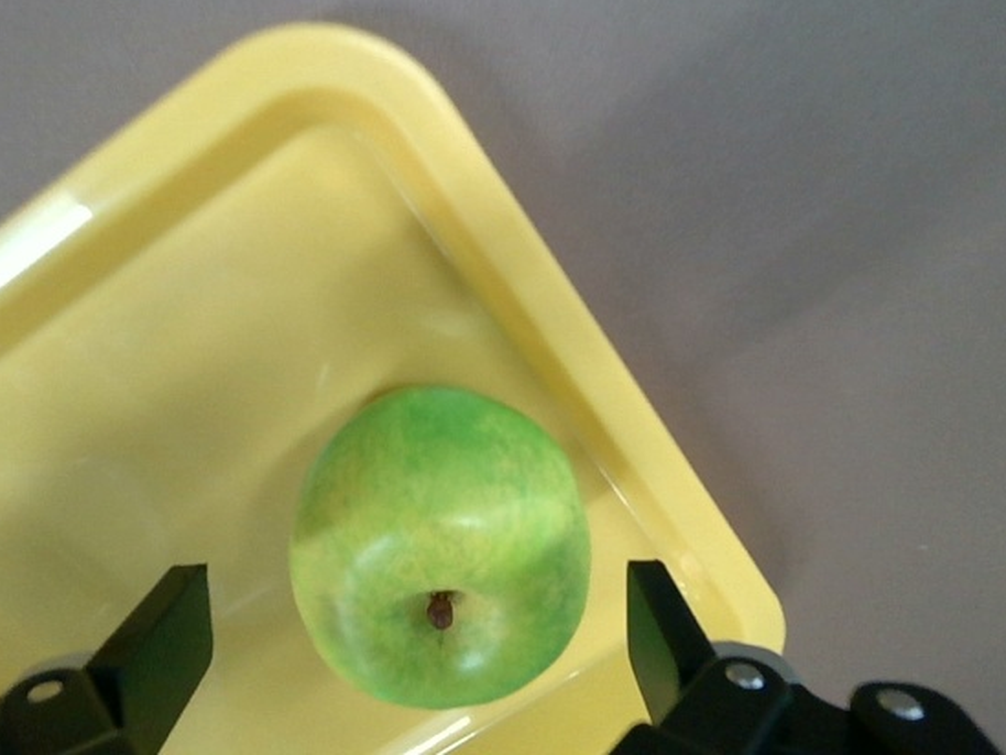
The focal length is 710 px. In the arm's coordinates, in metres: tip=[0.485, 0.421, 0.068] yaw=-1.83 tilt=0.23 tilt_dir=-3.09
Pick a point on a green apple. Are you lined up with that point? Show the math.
Green apple: at (438, 539)
Where the gripper would land: (419, 576)
Error right in the picture ≈ 0.005 m
Error up in the picture ≈ 0.010 m
Picture right, in the arm's axes = (cos(yaw), sin(yaw)) = (cos(-1.83), sin(-1.83)) = (-0.256, -0.967)
Picture up, in the arm's axes = (-sin(yaw), cos(yaw)) = (0.967, -0.256)
Move = error right * picture right + error up * picture up = 0.005 * (-0.256, -0.967) + 0.010 * (0.967, -0.256) = (0.008, -0.007) m
Goal = tip + move = (0.485, 0.421) + (0.008, -0.007) = (0.493, 0.414) m
Distance to move = sqrt(0.008^2 + (-0.007)^2) = 0.011 m
Lined up (within 0.02 m)? 0.011 < 0.02, so yes
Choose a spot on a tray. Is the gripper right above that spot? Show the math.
Tray: at (114, 389)
Where the gripper would land: (419, 576)
Error right in the picture ≈ -0.088 m
Error up in the picture ≈ 0.023 m
Picture right, in the arm's axes = (cos(yaw), sin(yaw)) = (cos(-1.83), sin(-1.83)) = (-0.256, -0.967)
Picture up, in the arm's axes = (-sin(yaw), cos(yaw)) = (0.967, -0.256)
Move = error right * picture right + error up * picture up = -0.088 * (-0.256, -0.967) + 0.023 * (0.967, -0.256) = (0.045, 0.079) m
Goal = tip + move = (0.485, 0.421) + (0.045, 0.079) = (0.530, 0.500) m
Distance to move = sqrt(0.045^2 + 0.079^2) = 0.091 m
Lined up (within 0.02 m)? 0.091 >= 0.02, so no
